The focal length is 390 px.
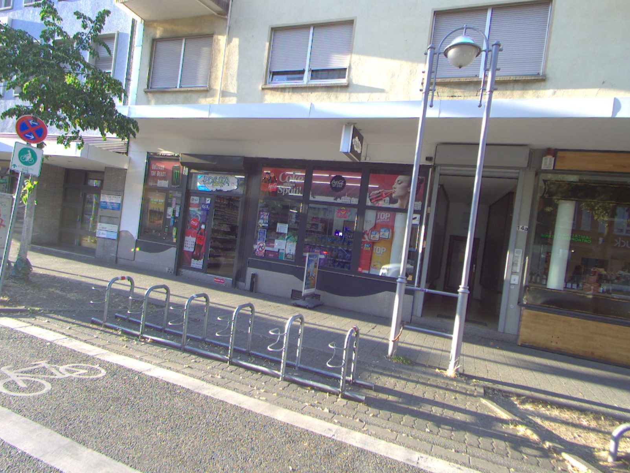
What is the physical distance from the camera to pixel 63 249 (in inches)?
510

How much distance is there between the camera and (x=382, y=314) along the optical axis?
8.49m

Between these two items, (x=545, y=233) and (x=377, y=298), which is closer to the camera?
(x=377, y=298)

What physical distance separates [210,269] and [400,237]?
19.9 ft

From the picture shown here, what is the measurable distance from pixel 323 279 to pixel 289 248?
1.12m

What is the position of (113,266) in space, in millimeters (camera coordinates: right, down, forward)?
(-5817, 833, 11058)

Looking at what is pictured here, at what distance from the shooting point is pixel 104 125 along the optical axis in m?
6.55

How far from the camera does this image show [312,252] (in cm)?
925

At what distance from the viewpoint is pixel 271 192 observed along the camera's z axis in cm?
969

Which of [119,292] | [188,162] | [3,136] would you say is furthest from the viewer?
[3,136]

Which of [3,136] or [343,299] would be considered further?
[3,136]

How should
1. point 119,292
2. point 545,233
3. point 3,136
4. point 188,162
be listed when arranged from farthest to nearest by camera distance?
point 3,136 → point 545,233 → point 188,162 → point 119,292

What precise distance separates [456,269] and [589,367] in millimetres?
7028

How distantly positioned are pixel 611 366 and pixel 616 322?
74cm

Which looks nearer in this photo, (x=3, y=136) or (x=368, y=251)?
(x=368, y=251)

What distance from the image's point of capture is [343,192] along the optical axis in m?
8.97

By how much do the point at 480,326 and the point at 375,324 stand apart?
222 centimetres

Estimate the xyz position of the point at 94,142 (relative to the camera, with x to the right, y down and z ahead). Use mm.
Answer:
(-6880, -2816, 11987)

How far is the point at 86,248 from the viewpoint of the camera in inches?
565

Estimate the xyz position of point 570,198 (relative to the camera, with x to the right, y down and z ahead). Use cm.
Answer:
(468, -66, 729)

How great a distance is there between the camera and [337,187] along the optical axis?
9.05m

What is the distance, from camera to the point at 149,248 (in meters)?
11.0

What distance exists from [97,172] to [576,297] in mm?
13872
